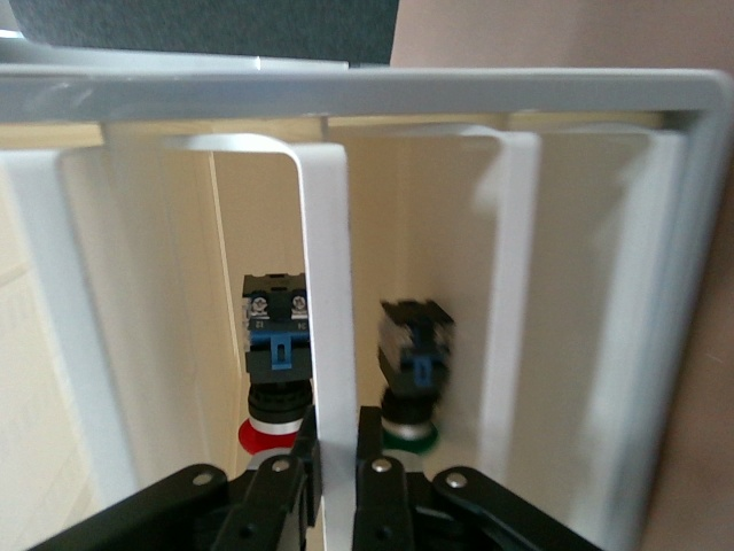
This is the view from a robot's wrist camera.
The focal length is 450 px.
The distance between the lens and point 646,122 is 16.2cm.
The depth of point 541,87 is 13.7cm.
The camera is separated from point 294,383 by 21.6cm.
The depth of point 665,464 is 20.3cm.
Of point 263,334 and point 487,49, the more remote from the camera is point 487,49.
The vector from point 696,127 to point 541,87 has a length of 6.8cm.
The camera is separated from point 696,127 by 15.9cm.
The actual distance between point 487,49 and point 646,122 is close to 20.9cm.
